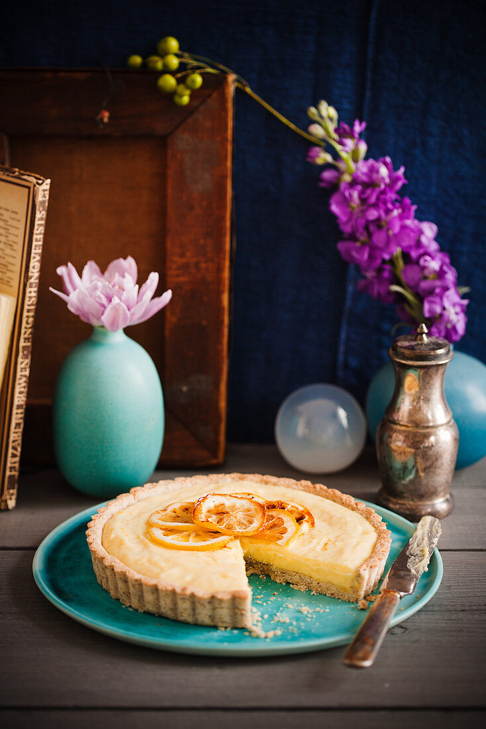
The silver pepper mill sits 87.2 centimeters from the camera.
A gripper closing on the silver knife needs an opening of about 1.7 centimeters.
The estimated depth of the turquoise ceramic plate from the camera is 70.4 centimeters.
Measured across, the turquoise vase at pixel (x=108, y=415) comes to 9.7 centimeters.
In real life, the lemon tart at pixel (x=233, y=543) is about 22.8 centimeters long.
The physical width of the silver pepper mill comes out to 6.9 centimeters.
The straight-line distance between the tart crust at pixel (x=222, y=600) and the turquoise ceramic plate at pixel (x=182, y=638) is 3.7 centimeters.
